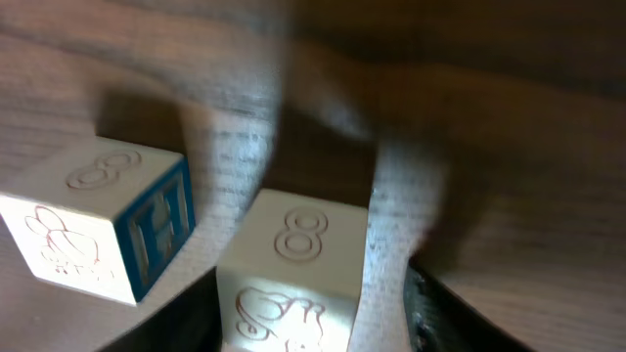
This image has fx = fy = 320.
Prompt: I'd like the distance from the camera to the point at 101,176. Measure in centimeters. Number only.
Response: 7.7

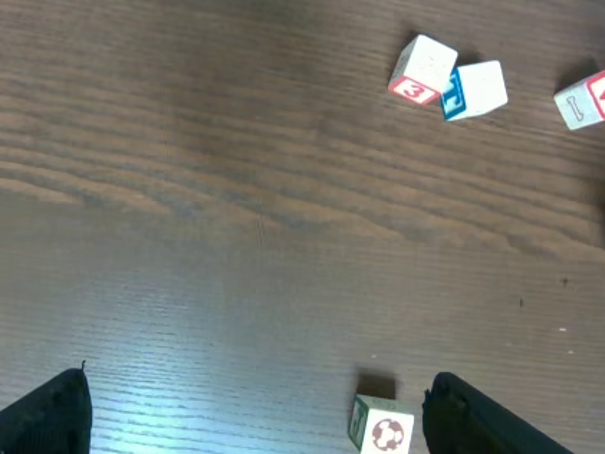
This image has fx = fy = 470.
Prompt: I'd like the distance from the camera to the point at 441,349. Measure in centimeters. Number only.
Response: 33.9

